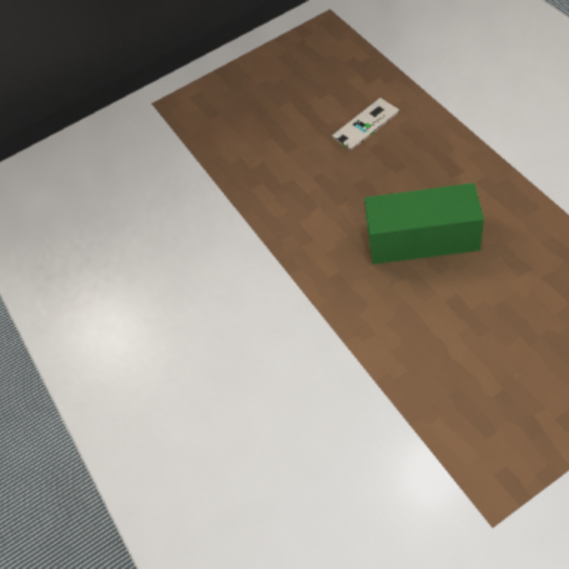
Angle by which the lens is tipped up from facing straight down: 34 degrees
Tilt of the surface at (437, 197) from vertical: 90 degrees
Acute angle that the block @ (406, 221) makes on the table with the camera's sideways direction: 3 degrees
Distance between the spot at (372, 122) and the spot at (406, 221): 8.3 inches
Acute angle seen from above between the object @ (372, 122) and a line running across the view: 42 degrees
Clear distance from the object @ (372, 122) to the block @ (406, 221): 4.9 inches
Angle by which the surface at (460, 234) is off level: 90 degrees
